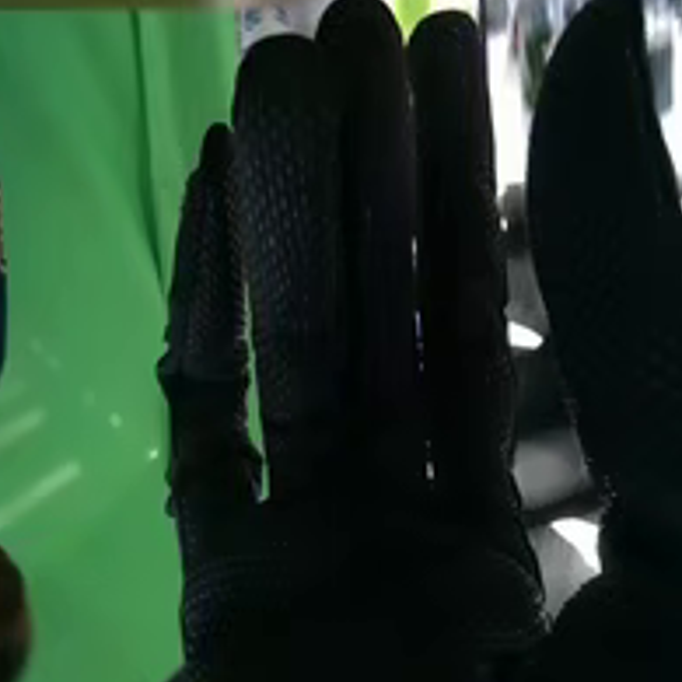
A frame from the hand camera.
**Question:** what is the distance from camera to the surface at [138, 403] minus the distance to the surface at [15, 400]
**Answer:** About 22 centimetres

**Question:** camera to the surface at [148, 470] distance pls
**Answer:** About 132 centimetres

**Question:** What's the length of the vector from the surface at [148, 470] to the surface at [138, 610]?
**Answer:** About 27 centimetres

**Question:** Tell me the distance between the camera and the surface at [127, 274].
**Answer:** About 121 centimetres

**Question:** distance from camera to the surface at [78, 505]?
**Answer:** About 119 centimetres

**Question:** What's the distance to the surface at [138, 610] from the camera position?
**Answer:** About 134 centimetres

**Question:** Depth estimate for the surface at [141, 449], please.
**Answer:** About 130 centimetres

